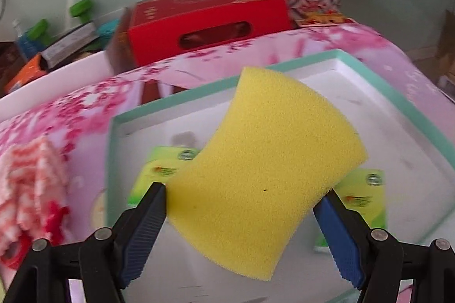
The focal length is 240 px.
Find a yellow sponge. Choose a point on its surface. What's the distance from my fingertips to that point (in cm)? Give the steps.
Where the fingertips would meet: at (240, 188), depth ≈ 12.9 cm
Yellow sponge: at (280, 146), depth ≈ 10.2 cm
Forward = object depth − fingertip depth = 10.2 − 12.9 = -2.7 cm
Right of the fingertips ≈ 1.7 cm
Down from the fingertips ≈ -2.6 cm
Straight-line distance = √(forward² + right² + down²) = √((-2.7)² + 1.7² + (-2.6)²) = 4.1 cm
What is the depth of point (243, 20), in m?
0.46
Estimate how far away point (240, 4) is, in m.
0.44
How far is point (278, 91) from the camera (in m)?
0.11
